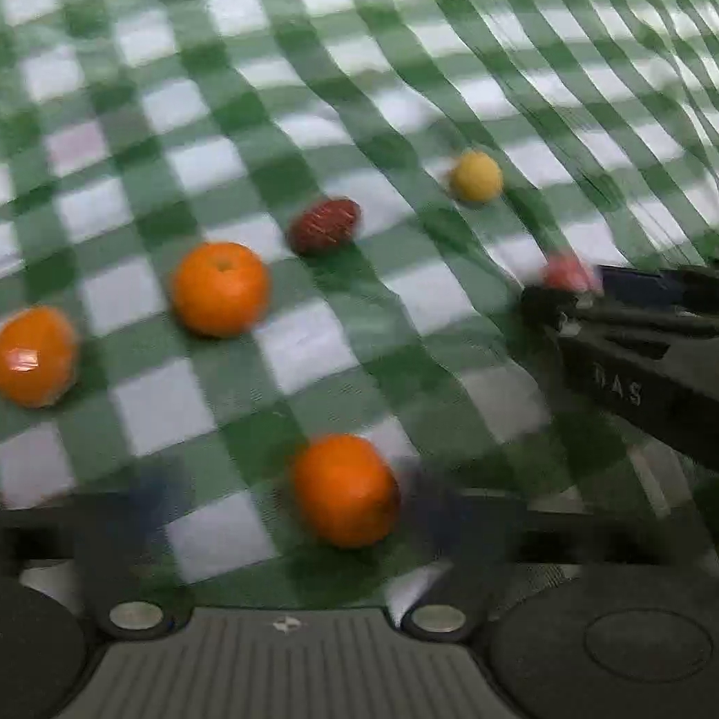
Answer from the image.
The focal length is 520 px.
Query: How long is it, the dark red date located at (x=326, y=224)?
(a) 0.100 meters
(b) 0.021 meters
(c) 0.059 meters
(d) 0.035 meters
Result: d
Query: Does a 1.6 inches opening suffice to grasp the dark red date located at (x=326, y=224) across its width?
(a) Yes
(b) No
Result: a
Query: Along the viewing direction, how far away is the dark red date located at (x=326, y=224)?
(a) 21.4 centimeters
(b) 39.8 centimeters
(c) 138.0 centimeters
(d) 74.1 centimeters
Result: a
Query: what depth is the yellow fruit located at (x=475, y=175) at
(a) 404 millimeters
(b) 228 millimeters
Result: b
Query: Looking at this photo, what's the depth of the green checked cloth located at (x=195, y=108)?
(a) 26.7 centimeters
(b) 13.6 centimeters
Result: a
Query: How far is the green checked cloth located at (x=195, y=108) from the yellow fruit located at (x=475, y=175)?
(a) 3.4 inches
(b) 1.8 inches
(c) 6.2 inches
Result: c
